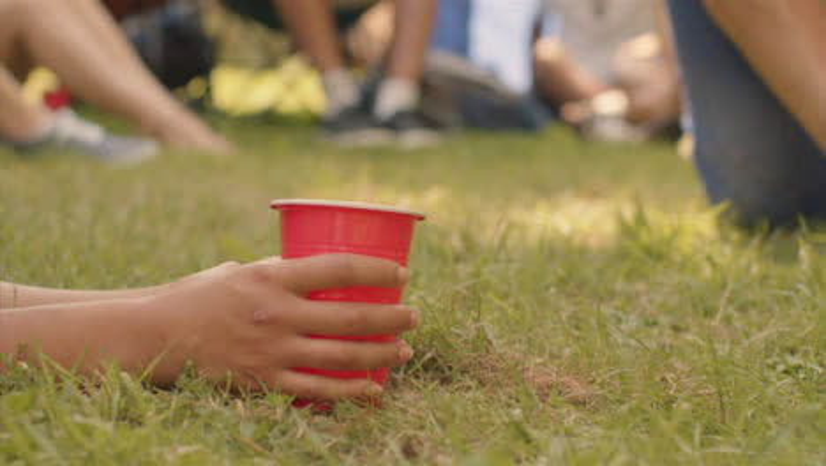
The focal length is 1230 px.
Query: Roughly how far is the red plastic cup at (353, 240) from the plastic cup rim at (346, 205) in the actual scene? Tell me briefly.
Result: roughly 2.3 cm
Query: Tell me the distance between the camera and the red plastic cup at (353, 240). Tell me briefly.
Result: Looks like 73.6 cm.
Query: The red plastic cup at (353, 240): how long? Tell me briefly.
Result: around 12.2 cm
